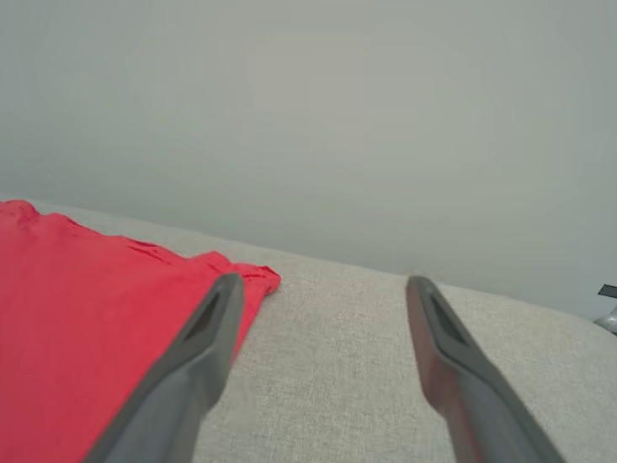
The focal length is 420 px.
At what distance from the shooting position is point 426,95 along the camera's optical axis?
0.511 metres

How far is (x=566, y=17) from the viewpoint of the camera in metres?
0.436

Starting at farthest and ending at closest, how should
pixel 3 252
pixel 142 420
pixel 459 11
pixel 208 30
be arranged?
pixel 208 30, pixel 459 11, pixel 3 252, pixel 142 420

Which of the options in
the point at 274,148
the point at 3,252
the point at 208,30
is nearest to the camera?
the point at 3,252

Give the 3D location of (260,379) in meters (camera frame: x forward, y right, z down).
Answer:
(0.295, -0.035, 0.107)

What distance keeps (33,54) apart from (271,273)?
1.702ft

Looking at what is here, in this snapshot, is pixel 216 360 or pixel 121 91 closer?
pixel 216 360

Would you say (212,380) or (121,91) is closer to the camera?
(212,380)

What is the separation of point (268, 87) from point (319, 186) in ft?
0.505

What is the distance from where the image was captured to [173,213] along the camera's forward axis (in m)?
0.701

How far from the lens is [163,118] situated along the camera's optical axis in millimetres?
610

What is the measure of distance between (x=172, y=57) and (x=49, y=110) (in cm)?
25.1

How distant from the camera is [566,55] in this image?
455mm

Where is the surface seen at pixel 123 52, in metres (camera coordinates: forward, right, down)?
(0.570, -0.254, -0.245)

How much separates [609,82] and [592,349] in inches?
11.62

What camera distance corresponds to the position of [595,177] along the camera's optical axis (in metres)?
0.516

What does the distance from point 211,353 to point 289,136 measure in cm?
52.3

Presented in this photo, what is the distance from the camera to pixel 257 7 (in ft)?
1.642

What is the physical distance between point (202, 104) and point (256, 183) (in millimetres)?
135

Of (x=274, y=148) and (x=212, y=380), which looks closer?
(x=212, y=380)

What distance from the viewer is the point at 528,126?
503 mm

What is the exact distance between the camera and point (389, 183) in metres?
0.584

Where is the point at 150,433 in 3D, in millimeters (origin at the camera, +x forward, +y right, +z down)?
(63, -25, 31)
